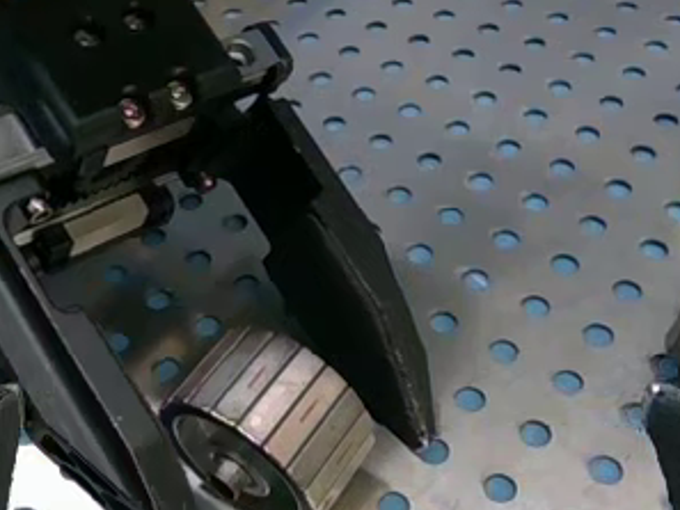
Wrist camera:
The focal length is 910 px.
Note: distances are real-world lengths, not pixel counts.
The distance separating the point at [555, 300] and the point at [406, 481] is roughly 0.059m.
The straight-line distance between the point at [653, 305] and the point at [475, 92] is 0.083m.
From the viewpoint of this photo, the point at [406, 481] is 0.176m away.
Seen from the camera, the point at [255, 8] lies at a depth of 0.290m.
